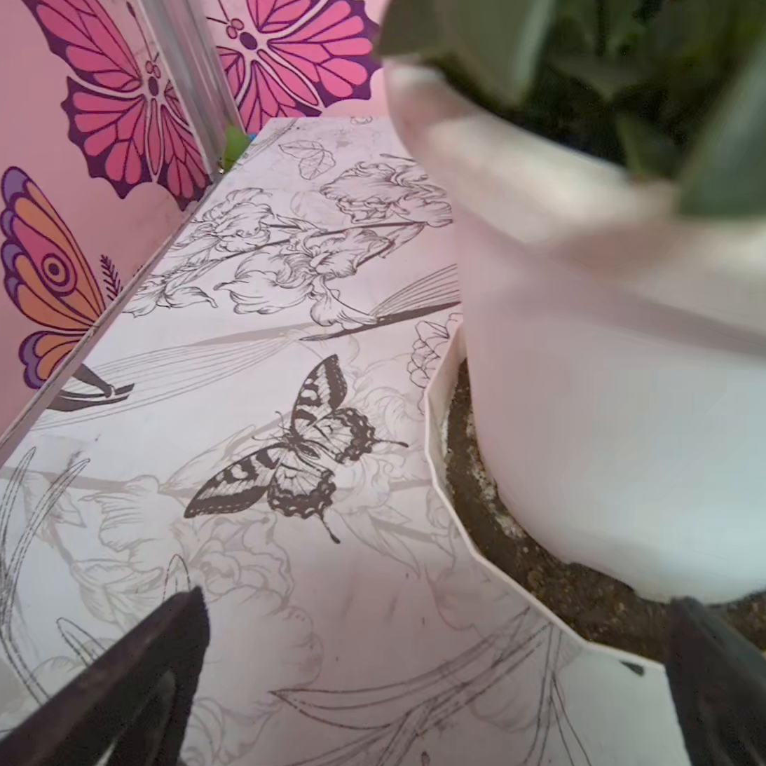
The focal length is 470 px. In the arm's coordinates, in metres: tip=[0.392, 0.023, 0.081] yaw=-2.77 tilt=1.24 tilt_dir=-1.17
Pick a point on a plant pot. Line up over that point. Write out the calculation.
Plant pot: pixel (717, 409)
Where the gripper would land: (446, 704)
Error right in the image ≈ 0.053 m
Error up in the image ≈ 0.020 m
Image right, in the arm's axes = (cos(yaw), sin(yaw)) = (cos(-2.77), sin(-2.77)) = (-0.932, -0.363)
Image up, in the arm's axes = (-sin(yaw), cos(yaw)) = (0.363, -0.932)
Move = error right × image right + error up × image up = 0.053 × (-0.932, -0.363) + 0.020 × (0.363, -0.932) = (-0.042, -0.038) m
New position = tip + move = (0.392, 0.023) + (-0.042, -0.038) = (0.350, -0.015) m
Distance to move = √((-0.042)² + (-0.038)²) = 0.057 m
Already lined up (within 0.02 m)? 0.057 ≥ 0.02, so no
